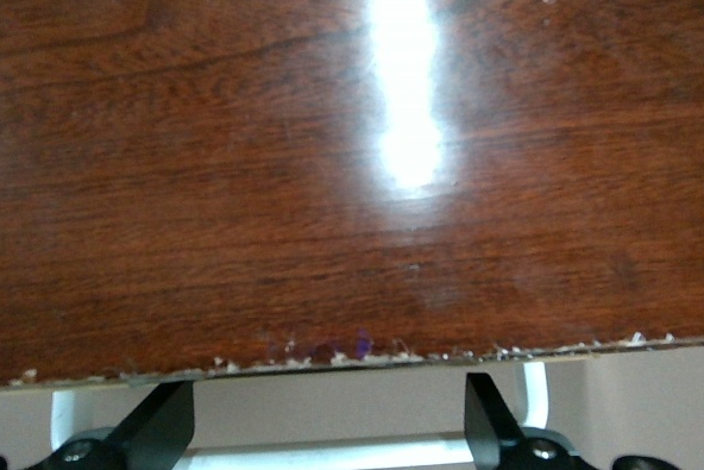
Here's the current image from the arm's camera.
[INFO] wrist-cam end effector alignment to the white handle at (332, 457): right: 0.1cm, down: 1.4cm
